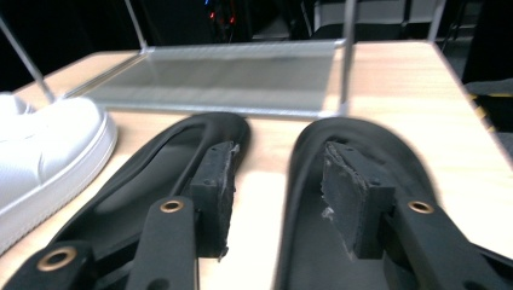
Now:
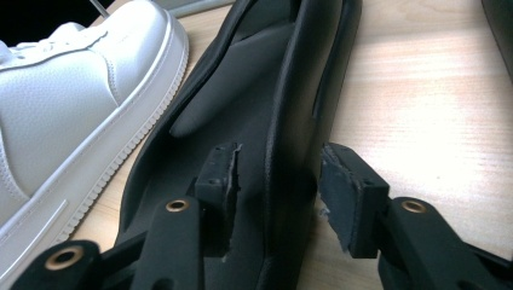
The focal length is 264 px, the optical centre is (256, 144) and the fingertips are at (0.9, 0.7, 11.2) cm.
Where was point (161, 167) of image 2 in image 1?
[76, 236]
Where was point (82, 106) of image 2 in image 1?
[6, 182]
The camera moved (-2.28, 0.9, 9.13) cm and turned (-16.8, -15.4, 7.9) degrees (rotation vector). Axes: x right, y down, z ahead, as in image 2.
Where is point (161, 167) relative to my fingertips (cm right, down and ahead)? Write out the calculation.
In image 1: (76, 236)
Lens distortion: too large to triangulate
Depth by eye ≈ 16.1 cm
Right of the camera = (x - centre x) · depth / focal length = (161 - 256) · 16.1 / 264 = -5.8 cm
Down from the camera = (y - centre y) · depth / focal length = (167 - 144) · 16.1 / 264 = 1.4 cm
Offset = (right, down, depth) - fingertips = (-5.8, 1.4, 16.1) - (0.9, 0.7, 11.2) = (-6.7, 0.7, 4.9) cm
Between the fingers? no
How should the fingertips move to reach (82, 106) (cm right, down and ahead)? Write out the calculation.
In image 1: (6, 182)
Lens distortion: small
Without the rotation = (6, 182) rotated by (16.8, 15.4, -7.9) degrees = (119, 128)
Disparity in x = 119 - 82 = 37 px
Pixels from centre = 119 - 256 = -137 px
Depth = (focal length · move right - pixels from centre · move ahead) / disparity = (264 · (-2.28) - (-137) · 9.13) / 37 = (-601.92 - (-1250.81)) / 37 = 648.89 / 37 = 17.5 cm
Right of the camera = (x - centre x) · depth / focal length = (82 - 256) · 17.5 / 264 = -11.5 cm
Down from the camera = (y - centre y) · depth / focal length = (106 - 144) · 17.5 / 264 = -2.5 cm
Offset = (right, down, depth) - fingertips = (-11.5, -2.5, 17.5) - (0.9, 0.7, 11.2) = (-12.4, -3.2, 6.3) cm
Between the fingers? no
